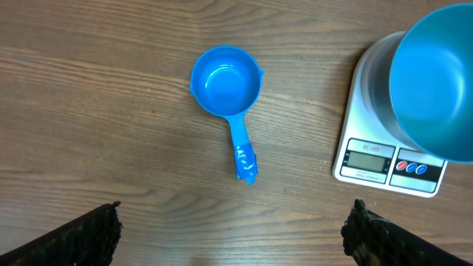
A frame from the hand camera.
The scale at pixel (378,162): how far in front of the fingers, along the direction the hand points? 21.1 cm
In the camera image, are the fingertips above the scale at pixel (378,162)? no
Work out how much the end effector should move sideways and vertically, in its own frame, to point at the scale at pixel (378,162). 19.8 cm to the right / 11.1 cm down
